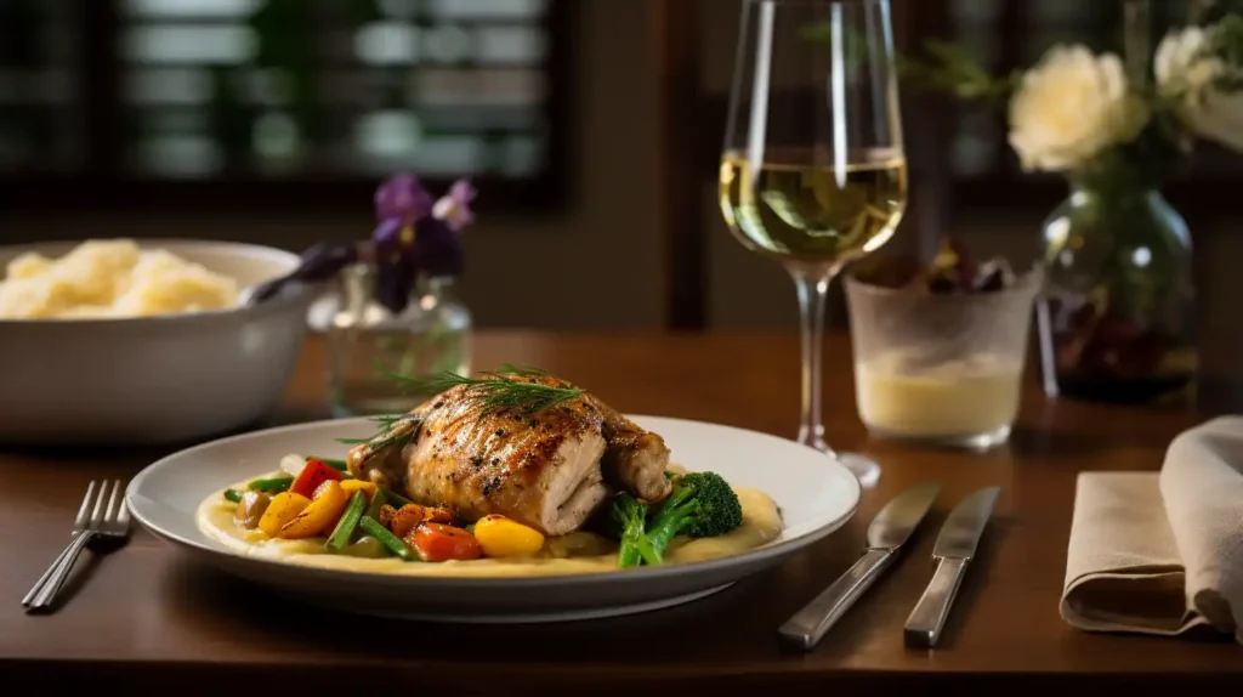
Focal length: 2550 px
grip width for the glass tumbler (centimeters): 8
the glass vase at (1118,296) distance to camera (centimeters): 134
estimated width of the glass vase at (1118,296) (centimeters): 8
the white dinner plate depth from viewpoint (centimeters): 91
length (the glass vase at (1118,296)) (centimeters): 12
